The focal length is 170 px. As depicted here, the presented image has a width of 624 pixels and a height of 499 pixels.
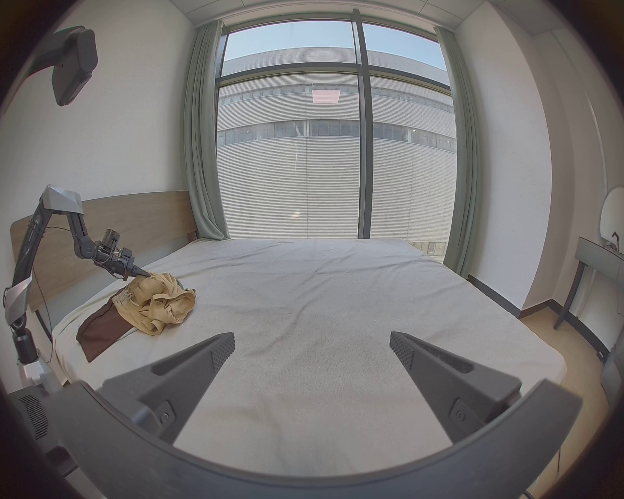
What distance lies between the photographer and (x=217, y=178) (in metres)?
1.31

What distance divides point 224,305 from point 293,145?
142.7cm

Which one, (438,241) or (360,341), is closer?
(360,341)

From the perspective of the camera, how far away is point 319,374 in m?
0.32

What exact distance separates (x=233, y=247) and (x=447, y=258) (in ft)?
6.48

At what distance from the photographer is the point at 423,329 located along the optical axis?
0.41 m

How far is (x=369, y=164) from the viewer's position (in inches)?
50.67

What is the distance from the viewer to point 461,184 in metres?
1.17

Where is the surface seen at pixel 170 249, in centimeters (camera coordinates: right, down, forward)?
(-115.5, 0.2, 112.7)

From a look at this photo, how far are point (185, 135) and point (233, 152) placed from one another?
1.591 feet

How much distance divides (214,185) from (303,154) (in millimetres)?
848

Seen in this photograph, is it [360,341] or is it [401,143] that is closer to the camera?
[360,341]

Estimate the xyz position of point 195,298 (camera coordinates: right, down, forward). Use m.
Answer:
(-0.461, 0.194, 0.577)

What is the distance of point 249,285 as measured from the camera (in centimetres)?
69.4

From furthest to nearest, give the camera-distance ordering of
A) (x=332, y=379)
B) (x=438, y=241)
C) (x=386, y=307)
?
1. (x=438, y=241)
2. (x=386, y=307)
3. (x=332, y=379)

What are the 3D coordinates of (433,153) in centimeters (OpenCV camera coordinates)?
(116.1, -91.1, 124.7)

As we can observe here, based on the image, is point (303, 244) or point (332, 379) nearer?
point (332, 379)

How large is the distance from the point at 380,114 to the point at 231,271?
1720 mm

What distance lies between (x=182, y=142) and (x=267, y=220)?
3.692 ft

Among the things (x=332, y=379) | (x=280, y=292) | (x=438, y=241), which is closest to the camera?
(x=332, y=379)

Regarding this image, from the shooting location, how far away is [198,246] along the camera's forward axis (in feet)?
4.04

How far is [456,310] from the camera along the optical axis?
468 mm

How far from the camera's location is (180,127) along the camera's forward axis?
1099mm
